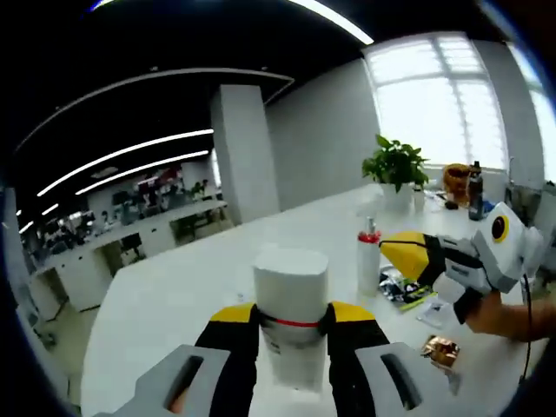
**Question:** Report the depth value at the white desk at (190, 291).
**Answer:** around 42.5 cm

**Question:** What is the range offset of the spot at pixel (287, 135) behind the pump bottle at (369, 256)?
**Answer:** around 304.4 cm

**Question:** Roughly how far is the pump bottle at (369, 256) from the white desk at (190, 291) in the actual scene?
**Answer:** around 44.7 cm

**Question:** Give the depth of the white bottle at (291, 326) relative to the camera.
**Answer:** around 9.2 cm

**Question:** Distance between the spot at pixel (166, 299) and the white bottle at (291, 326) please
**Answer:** around 47.2 cm

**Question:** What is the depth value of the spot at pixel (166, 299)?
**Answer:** around 38.9 cm

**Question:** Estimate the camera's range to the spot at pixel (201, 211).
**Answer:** around 207.9 cm

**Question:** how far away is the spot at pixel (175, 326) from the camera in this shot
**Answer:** around 29.4 cm

